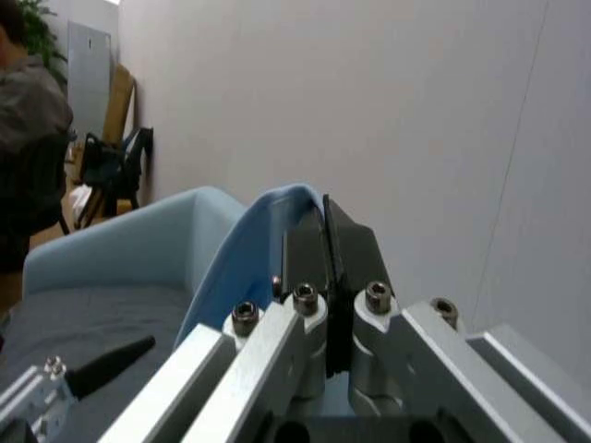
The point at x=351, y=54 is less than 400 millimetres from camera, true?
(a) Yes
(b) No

(b) No

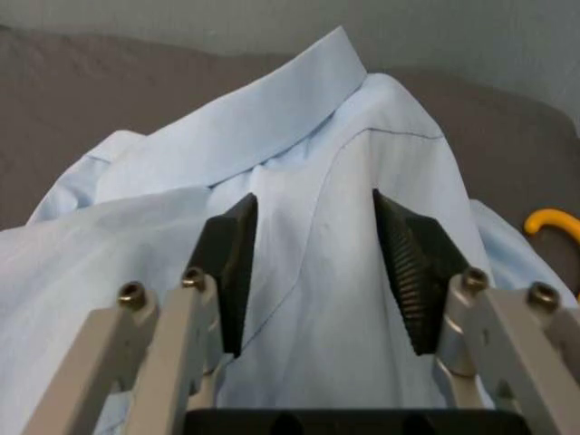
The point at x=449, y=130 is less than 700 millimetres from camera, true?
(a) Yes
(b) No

(a) Yes

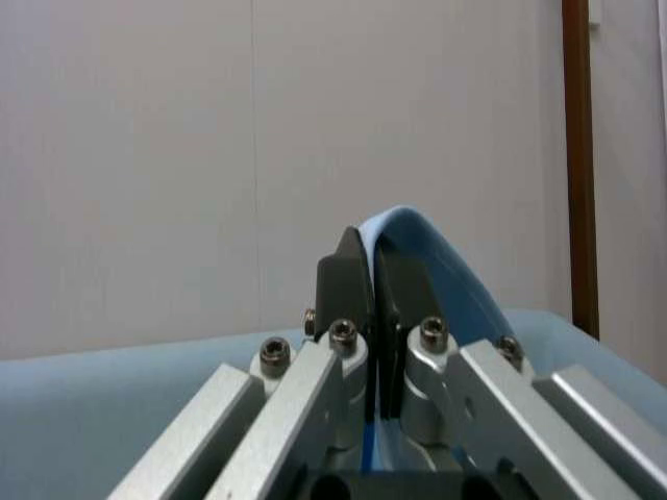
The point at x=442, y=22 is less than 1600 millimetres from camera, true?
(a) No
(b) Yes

(b) Yes

